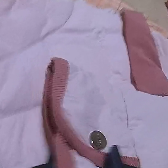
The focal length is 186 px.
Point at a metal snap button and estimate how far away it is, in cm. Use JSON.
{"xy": [98, 140], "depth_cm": 12.9}
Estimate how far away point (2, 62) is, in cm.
14.3
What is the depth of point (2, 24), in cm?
16.2
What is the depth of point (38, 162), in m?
0.13
